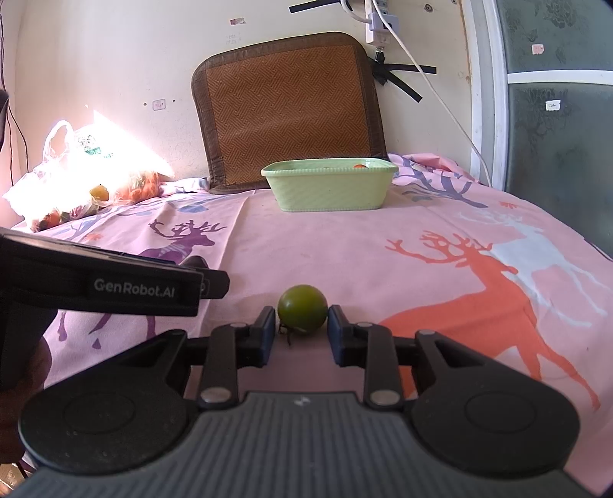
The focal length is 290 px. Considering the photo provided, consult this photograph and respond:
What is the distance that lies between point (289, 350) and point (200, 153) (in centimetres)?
57.4

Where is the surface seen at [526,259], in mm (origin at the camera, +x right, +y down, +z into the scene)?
(208, 12, 203)

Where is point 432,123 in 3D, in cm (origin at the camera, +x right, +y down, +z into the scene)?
(31.3, -29.3, 58.1)

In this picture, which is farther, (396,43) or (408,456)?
(396,43)

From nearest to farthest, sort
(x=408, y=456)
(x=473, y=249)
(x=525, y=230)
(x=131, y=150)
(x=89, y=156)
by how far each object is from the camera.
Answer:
(x=408, y=456) < (x=473, y=249) < (x=525, y=230) < (x=89, y=156) < (x=131, y=150)

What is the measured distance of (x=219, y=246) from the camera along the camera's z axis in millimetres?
269

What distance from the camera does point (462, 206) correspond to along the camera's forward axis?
0.347 m

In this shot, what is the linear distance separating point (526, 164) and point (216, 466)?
2.181 feet

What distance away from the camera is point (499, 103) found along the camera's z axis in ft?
1.518

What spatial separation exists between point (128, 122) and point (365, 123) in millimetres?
556

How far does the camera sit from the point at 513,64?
14.94 inches

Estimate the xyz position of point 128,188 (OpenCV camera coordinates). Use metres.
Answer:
(-0.392, -0.132, 0.560)

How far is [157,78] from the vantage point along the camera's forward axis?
51.9 centimetres

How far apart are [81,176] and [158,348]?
0.651 meters

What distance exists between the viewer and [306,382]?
127mm

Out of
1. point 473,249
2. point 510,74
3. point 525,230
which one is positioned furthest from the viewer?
point 510,74

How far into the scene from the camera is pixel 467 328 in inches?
5.83

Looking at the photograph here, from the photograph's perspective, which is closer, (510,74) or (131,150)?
(510,74)

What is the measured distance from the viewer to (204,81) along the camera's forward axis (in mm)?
522

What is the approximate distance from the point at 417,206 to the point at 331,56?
390 mm

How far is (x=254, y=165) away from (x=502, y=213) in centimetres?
49.1

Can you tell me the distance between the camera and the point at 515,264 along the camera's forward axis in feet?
0.652

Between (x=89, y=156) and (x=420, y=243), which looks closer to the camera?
(x=420, y=243)
